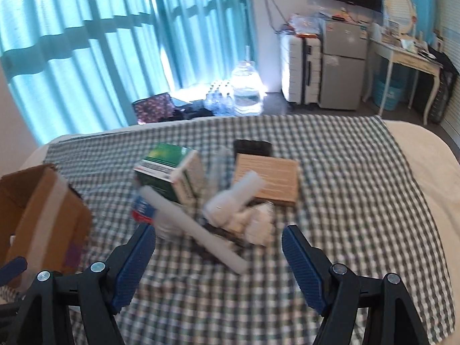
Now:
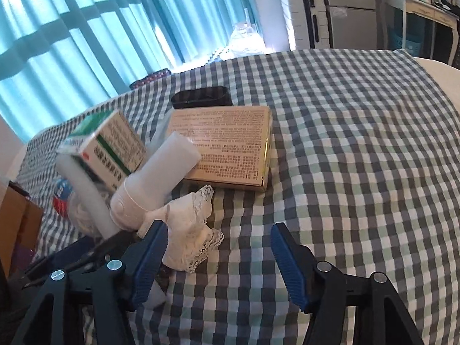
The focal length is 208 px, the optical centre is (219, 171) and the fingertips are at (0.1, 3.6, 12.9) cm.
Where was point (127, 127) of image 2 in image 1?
[199, 162]
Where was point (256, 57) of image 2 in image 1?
[277, 117]
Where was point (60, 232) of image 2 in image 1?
[123, 232]
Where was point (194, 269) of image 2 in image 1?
[264, 244]
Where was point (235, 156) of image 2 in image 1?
[280, 186]
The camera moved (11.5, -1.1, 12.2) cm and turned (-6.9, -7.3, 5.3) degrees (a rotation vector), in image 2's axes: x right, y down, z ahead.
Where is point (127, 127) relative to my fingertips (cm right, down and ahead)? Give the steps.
Same point in image 1: (199, 162)
Lens distortion: too large to triangulate
Estimated depth ≈ 21.5 cm
Right of the camera ≈ -10.4 cm
Down from the camera ≈ -5.0 cm
From the fingertips = (right, down, depth) − fingertips = (-10.4, -5.0, 21.5) − (0.1, 3.6, 12.9) = (-10.5, -8.6, 8.6) cm
Would closing now pinch that exact spot? no
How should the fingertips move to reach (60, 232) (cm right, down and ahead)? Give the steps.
Same point in image 1: (123, 232)
Lens distortion: too large to triangulate
Estimated depth ≈ 22.3 cm
Right of the camera ≈ -22.8 cm
Down from the camera ≈ 8.7 cm
From the fingertips = (right, down, depth) − fingertips = (-22.8, 8.7, 22.3) − (0.1, 3.6, 12.9) = (-22.9, 5.1, 9.4) cm
Would closing now pinch that exact spot? no
